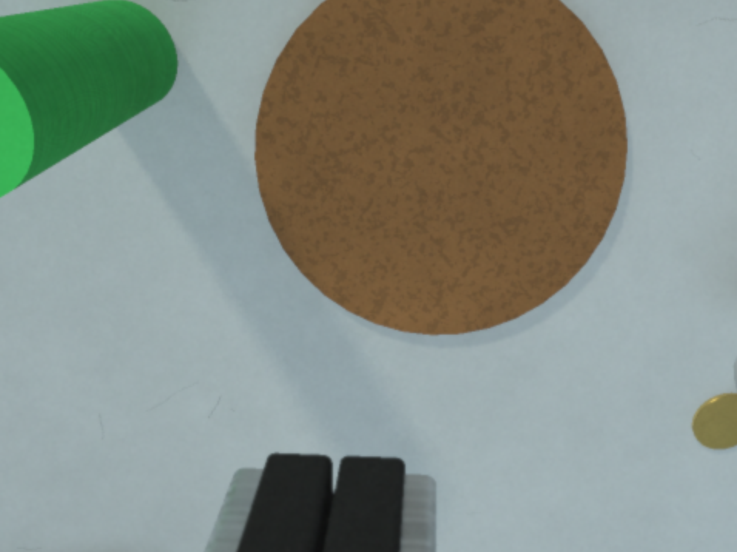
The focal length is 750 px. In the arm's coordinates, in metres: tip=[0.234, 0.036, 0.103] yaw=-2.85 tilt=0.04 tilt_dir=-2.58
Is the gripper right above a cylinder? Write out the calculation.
Cylinder: at (45, 88)
Where the gripper would land: (372, 218)
Gap right in the picture ≈ -0.052 m
Gap up in the picture ≈ 0.044 m
Picture right, in the arm's axes = (cos(yaw), sin(yaw)) = (cos(-2.85), sin(-2.85)) = (-0.958, -0.287)
Picture up, in the arm's axes = (-sin(yaw), cos(yaw)) = (0.287, -0.958)
Move = gap right * picture right + gap up * picture up = -0.052 * (-0.958, -0.287) + 0.044 * (0.287, -0.958) = (0.062, -0.027) m
Goal = tip + move = (0.234, 0.036) + (0.062, -0.027) = (0.296, 0.009) m
Distance to move = sqrt(0.062^2 + (-0.027)^2) = 0.068 m
Lined up (within 0.02 m)? 0.068 >= 0.02, so no
